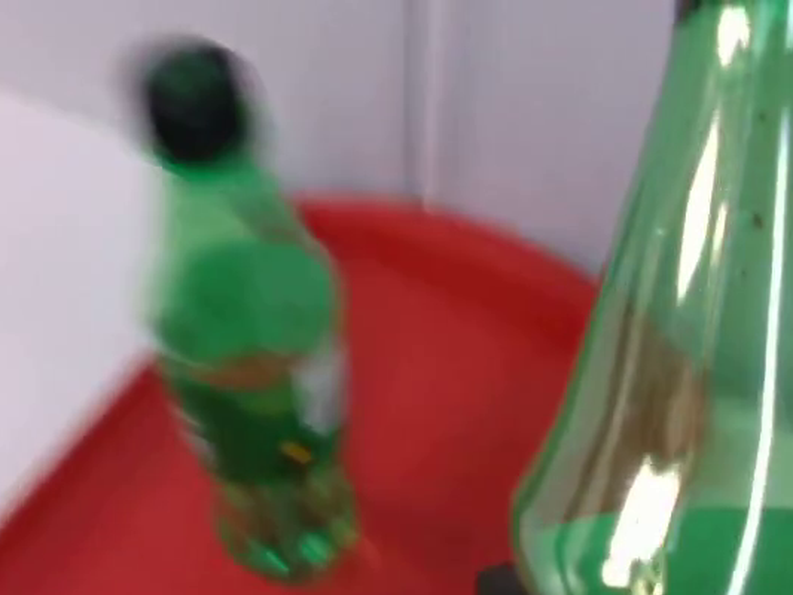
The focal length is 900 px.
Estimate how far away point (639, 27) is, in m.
0.345
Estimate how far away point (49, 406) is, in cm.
46.4
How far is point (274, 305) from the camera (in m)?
0.264
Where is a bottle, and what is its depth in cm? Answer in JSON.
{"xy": [246, 316], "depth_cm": 26.4}
